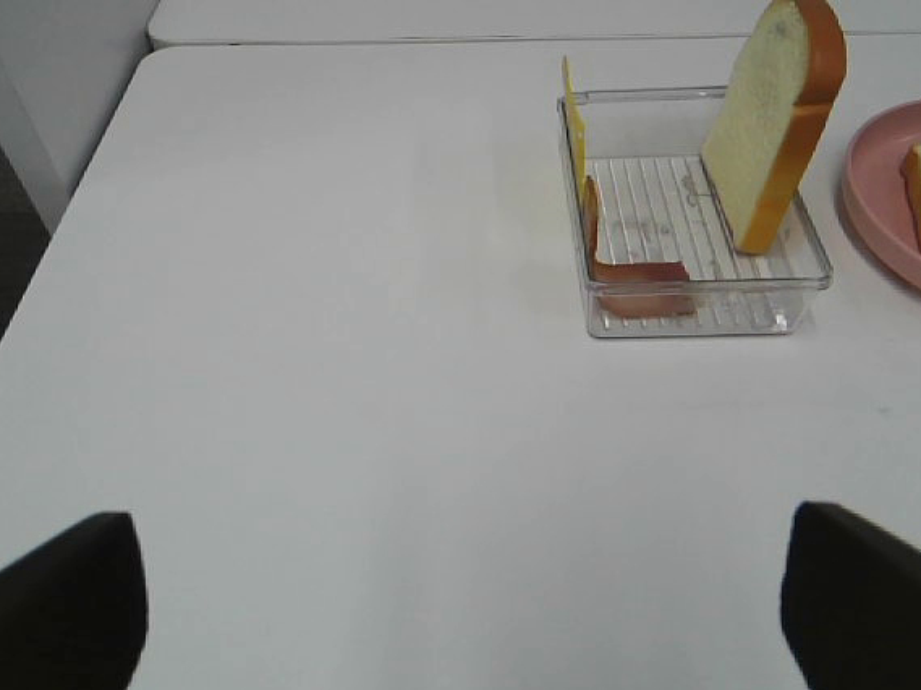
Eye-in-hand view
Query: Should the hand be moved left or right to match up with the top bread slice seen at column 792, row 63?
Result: Going by the photo, right.
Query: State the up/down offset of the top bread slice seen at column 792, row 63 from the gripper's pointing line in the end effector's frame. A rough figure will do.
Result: About 6 cm up.
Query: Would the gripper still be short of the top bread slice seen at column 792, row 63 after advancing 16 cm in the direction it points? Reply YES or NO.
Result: YES
